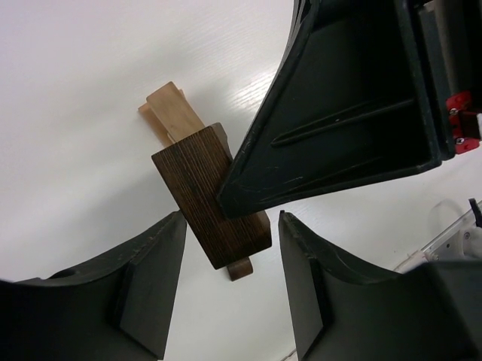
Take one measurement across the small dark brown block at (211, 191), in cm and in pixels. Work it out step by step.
Physical span ≈ 5.9 cm
Edges: (185, 138), (245, 257)
Apparent span = √((245 - 185)² + (257 - 138)²) = 133 px
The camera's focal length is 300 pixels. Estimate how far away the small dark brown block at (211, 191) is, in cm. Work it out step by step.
Distance = focal length · physical span / apparent span = 300 · 5.9 / 133 = 13.3 cm
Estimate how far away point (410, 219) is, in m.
0.436
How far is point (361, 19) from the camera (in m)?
0.094
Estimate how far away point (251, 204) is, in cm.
11.9
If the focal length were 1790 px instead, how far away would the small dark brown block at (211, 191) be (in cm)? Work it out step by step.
Distance = focal length · physical span / apparent span = 1790 · 5.9 / 133 = 79.4 cm
